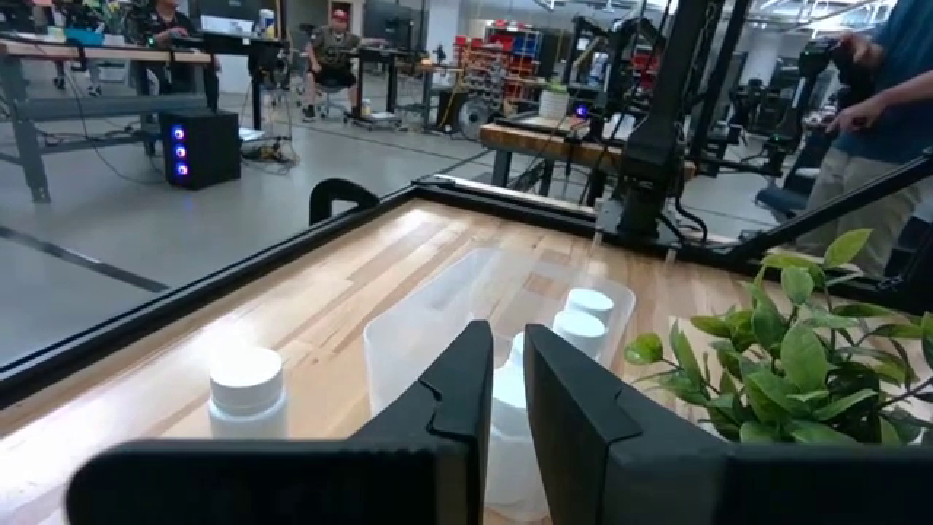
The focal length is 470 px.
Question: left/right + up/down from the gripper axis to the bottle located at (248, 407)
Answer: left by 12.4 centimetres, down by 9.5 centimetres

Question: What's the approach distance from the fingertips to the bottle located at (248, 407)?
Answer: ~10.5 centimetres

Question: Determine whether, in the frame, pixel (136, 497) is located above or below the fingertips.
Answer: below

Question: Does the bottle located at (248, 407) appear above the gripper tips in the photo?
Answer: no

